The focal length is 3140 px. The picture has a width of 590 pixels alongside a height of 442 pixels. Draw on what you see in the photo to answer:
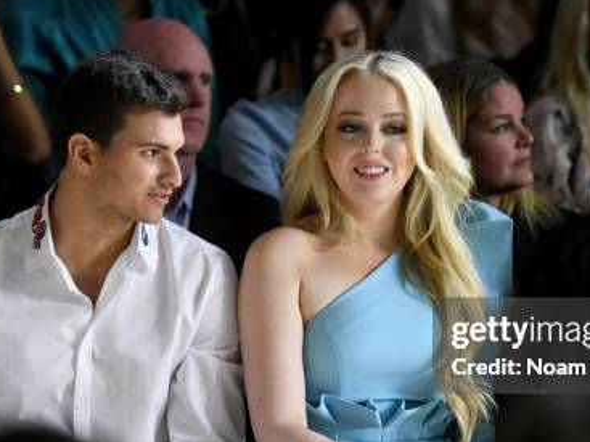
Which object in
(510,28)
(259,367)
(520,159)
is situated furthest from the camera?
(510,28)

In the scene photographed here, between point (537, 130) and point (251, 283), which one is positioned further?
point (537, 130)

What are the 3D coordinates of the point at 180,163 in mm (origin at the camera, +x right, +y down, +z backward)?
(-189, -96, -5196)

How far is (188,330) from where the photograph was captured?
425 centimetres

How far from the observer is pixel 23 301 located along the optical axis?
4.23 metres

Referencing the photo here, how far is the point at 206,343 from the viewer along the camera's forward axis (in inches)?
169

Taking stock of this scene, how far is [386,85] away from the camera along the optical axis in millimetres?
4410

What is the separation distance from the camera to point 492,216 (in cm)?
461

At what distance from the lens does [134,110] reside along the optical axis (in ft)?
14.0

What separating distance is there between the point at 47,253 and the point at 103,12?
2.14 meters

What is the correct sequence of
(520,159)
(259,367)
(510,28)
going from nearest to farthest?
(259,367) → (520,159) → (510,28)

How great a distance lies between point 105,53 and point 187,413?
0.59 m

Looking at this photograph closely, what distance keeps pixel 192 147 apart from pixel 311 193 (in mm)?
795

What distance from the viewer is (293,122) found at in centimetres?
587

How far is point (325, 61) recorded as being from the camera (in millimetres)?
5876

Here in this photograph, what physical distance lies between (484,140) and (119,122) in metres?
1.11

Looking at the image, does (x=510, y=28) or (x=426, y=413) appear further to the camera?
(x=510, y=28)

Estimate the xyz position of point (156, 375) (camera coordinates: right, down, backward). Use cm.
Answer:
(-19, 21, -422)

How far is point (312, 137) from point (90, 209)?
0.36 m

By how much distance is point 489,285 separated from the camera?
4527 millimetres

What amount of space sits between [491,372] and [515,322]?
100 mm

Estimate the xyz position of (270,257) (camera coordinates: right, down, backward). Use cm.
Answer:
(-3, 5, -427)

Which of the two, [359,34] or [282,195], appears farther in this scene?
[359,34]
